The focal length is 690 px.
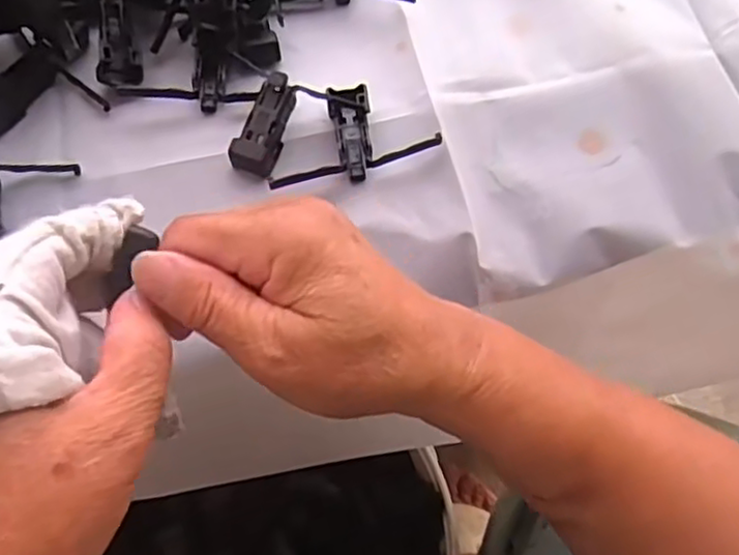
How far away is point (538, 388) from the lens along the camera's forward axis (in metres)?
0.25

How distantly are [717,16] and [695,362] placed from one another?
19.3cm

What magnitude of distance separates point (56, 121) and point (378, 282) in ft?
0.70

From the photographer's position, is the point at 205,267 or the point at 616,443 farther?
the point at 616,443

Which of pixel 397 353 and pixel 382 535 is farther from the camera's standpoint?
pixel 382 535

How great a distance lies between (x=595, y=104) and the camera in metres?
0.36

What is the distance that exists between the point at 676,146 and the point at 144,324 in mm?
271

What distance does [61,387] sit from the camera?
19.8 cm

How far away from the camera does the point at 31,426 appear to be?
189 mm

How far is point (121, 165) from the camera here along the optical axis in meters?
0.34

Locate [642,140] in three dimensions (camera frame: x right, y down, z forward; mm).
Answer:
(139, -70, 353)

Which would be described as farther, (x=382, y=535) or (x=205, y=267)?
(x=382, y=535)

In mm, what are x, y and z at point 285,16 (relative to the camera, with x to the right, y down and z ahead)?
(-46, -143, 380)

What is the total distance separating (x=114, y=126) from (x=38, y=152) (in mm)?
38

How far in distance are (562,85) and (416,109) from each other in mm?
81

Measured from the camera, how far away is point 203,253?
0.23m

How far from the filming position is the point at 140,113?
35.2 centimetres

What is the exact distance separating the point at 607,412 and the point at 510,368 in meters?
0.04

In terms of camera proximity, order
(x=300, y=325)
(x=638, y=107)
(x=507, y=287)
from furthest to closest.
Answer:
1. (x=638, y=107)
2. (x=507, y=287)
3. (x=300, y=325)

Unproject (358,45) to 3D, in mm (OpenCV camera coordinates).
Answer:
(-6, -125, 374)

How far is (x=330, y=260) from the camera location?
22.4cm

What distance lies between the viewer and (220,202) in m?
0.33

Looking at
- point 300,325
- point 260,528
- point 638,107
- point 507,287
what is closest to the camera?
point 300,325
